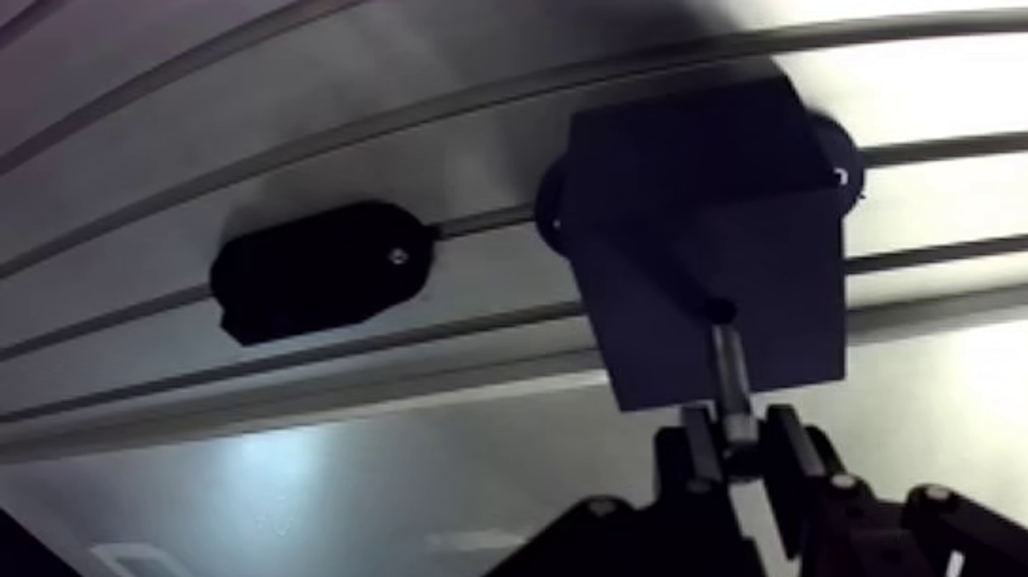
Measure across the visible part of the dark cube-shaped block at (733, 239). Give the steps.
Physical size: about 7.4 cm
Edges: (569, 264), (840, 223)
Size in pixels = sqrt((840 - 569)^2 + (264 - 223)^2) = 274 px
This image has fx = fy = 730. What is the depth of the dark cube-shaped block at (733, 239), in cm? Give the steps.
Distance = focal length * physical size / size in pixels = 730 * 7.4 / 274 = 19.7 cm
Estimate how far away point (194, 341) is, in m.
0.32
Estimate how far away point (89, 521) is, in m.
0.43
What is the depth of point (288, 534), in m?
0.42
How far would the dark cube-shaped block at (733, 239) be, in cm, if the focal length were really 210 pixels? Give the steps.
Distance = focal length * physical size / size in pixels = 210 * 7.4 / 274 = 5.7 cm
